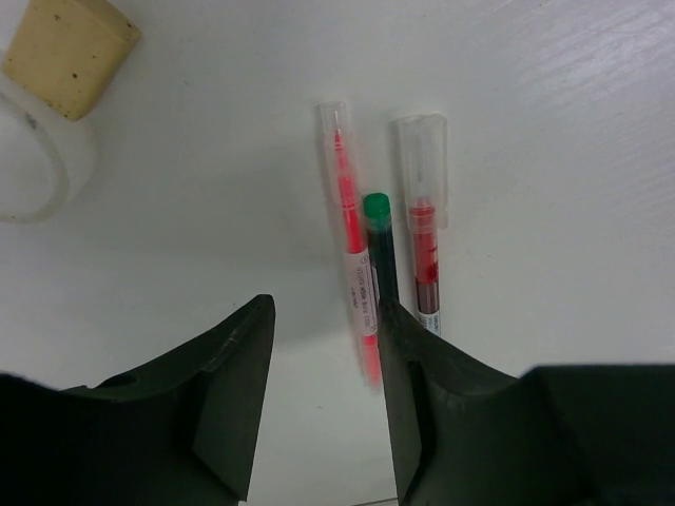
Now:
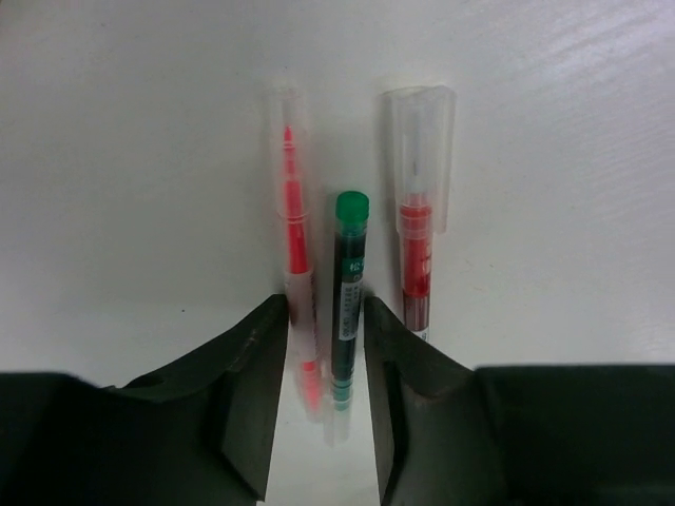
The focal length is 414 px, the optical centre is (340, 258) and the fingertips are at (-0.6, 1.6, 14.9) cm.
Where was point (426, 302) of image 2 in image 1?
[436, 287]
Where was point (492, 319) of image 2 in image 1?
[494, 303]
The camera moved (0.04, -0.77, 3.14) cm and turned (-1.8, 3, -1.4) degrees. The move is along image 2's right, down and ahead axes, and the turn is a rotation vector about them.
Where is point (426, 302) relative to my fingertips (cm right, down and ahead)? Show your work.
In image 1: (436, 287)
Lens distortion: small
Corrected for the turn = (436, 287) rotated by (1.8, -3, 1.4) degrees = (413, 276)
Shift in y = 276 - 302 = -26 px
Pixels from centre = 276 - 258 = 18 px
Depth = (focal length · move down - pixels from centre · move ahead) / shift = (414 · (-0.77) - 18 · 3.14) / (-26) = (-318.78 - 56.52) / (-26) = -375.3 / (-26) = 14.4 cm
Right of the camera = (x - centre x) · depth / focal length = (426 - 340) · 14.4 / 414 = 3.0 cm
Down from the camera = (y - centre y) · depth / focal length = (302 - 258) · 14.4 / 414 = 1.5 cm
Offset = (right, down, depth) - fingertips = (3.0, 1.5, 14.4) - (-0.6, 1.6, 14.9) = (3.6, -0.1, -0.5) cm
Between the fingers? maybe
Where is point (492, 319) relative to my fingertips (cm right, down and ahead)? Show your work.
In image 1: (494, 303)
Lens distortion: small
Corrected for the turn = (494, 303) rotated by (1.8, -3, 1.4) degrees = (468, 293)
Shift in y = 293 - 319 = -26 px
Pixels from centre = 293 - 258 = 35 px
Depth = (focal length · move down - pixels from centre · move ahead) / shift = (414 · (-0.77) - 35 · 3.14) / (-26) = (-318.78 - 109.9) / (-26) = -428.68 / (-26) = 16.5 cm
Right of the camera = (x - centre x) · depth / focal length = (492 - 340) · 16.5 / 414 = 6.1 cm
Down from the camera = (y - centre y) · depth / focal length = (319 - 258) · 16.5 / 414 = 2.4 cm
Offset = (right, down, depth) - fingertips = (6.1, 2.4, 16.5) - (-0.6, 1.6, 14.9) = (6.7, 0.8, 1.6) cm
Between the fingers? no
